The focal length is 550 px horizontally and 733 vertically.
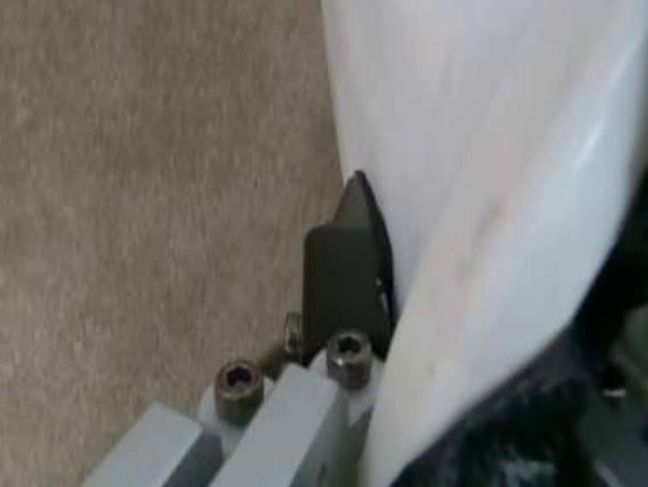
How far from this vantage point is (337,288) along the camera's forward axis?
0.362 feet

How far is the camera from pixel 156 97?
34.3 cm

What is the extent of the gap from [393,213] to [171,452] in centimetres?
6.0

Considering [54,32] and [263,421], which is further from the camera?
[54,32]

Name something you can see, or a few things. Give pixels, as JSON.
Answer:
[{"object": "trash bin", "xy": [487, 90]}]

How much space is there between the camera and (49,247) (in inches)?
12.63

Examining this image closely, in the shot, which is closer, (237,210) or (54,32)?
(54,32)

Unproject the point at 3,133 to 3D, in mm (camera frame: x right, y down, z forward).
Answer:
(-180, -46, 308)

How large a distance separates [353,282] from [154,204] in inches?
10.29

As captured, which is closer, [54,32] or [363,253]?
[363,253]

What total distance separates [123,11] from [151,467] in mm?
305

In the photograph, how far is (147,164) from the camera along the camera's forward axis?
0.342m

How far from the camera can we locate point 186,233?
1.165ft

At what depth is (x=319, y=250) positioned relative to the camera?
115mm

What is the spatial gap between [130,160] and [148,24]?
0.065m

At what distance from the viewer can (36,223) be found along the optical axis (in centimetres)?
31.7

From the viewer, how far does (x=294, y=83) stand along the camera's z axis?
384mm

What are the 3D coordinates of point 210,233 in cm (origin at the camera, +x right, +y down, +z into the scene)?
(-7.4, -0.5, 36.2)
